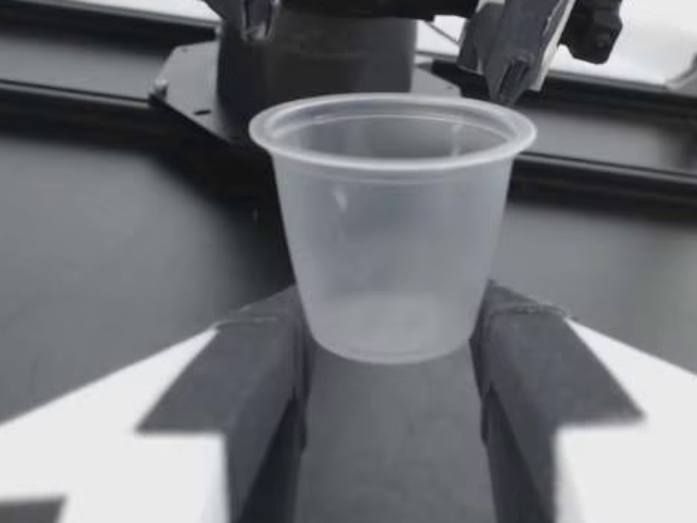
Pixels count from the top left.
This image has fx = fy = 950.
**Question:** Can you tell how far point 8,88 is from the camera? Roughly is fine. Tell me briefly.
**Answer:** The camera depth at point 8,88 is 59 centimetres.

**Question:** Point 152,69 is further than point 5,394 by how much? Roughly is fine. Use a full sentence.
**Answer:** The difference in camera distance, point 152,69 minus point 5,394, is 30 centimetres.

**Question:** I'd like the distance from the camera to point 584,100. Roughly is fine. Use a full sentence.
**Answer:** The estimated depth of point 584,100 from the camera is 73 centimetres.

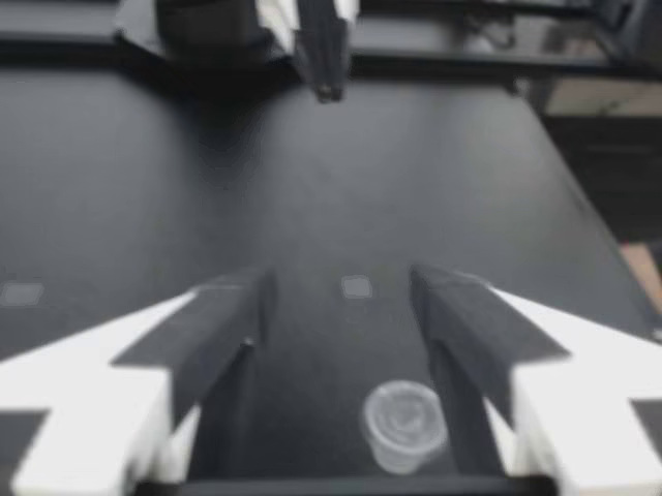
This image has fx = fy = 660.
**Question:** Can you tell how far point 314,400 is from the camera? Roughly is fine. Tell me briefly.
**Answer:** The camera depth at point 314,400 is 38 centimetres.

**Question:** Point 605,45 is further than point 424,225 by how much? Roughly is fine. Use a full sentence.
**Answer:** The difference in camera distance, point 605,45 minus point 424,225, is 29 centimetres.

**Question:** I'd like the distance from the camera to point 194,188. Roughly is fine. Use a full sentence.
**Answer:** The estimated depth of point 194,188 from the camera is 51 centimetres.

